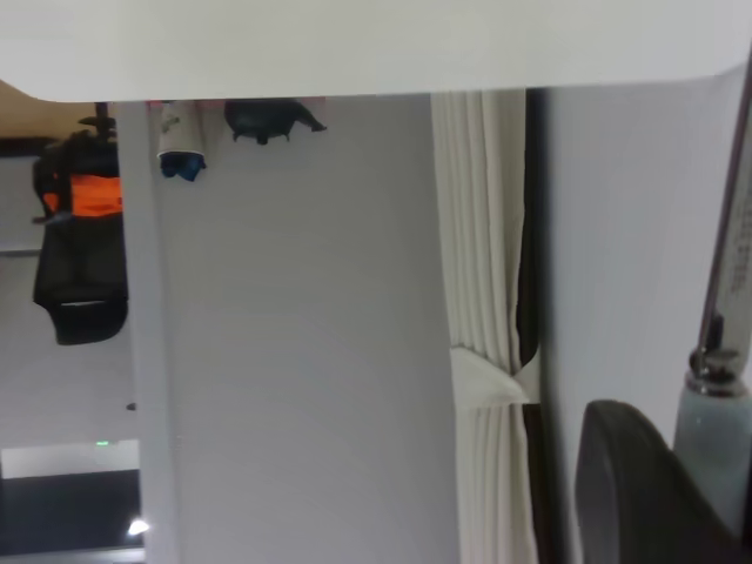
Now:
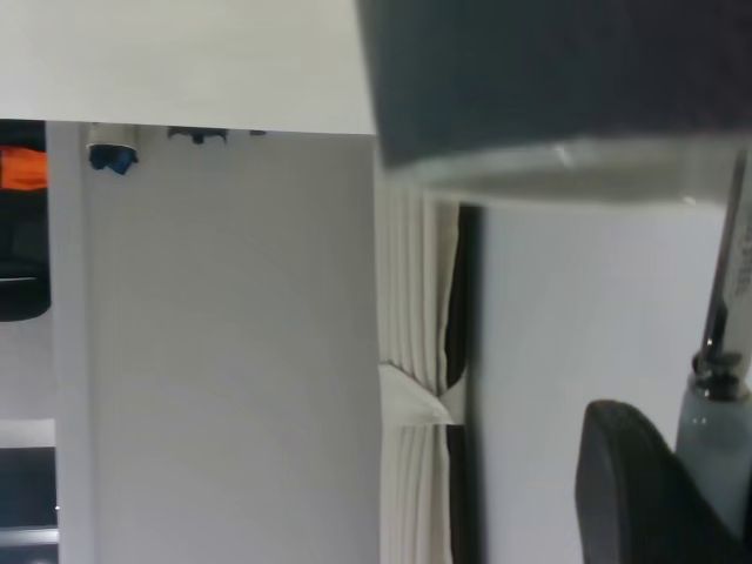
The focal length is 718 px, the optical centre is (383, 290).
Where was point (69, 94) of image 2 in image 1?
[158, 64]
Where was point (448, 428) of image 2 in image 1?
[524, 407]
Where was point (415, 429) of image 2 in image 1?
[490, 410]
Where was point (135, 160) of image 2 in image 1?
[204, 166]
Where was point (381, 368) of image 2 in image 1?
[452, 352]
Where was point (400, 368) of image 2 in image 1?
[471, 349]
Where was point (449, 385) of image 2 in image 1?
[523, 363]
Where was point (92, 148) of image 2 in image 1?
[162, 157]
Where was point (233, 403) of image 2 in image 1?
[307, 397]
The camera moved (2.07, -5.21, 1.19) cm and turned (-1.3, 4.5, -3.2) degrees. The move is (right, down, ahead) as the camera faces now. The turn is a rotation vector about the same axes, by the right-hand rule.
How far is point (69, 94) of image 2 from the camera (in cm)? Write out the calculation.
In image 1: (158, 64)
Lens distortion: small
Corrected for the turn = (158, 64) rotated by (1.3, -4.5, 3.2) degrees = (106, 25)
Shift in y = 25 - 94 = -69 px
Pixels from centre = 25 - 290 = -265 px
Depth = (focal length * move down - pixels from centre * move ahead) / shift = (718 * (-5.21) - (-265) * 1.19) / (-69) = (-3740.78 - (-315.35)) / (-69) = -3425.43 / (-69) = 49.6 cm
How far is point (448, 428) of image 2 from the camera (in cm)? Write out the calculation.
In image 1: (524, 407)
Lens distortion: small
Corrected for the turn = (524, 407) rotated by (1.3, -4.5, 3.2) degrees = (460, 395)
Shift in y = 395 - 428 = -33 px
Pixels from centre = 395 - 290 = 105 px
Depth = (focal length * move down - pixels from centre * move ahead) / shift = (718 * (-5.21) - 105 * 1.19) / (-33) = (-3740.78 - 124.95) / (-33) = -3865.73 / (-33) = 117.1 cm
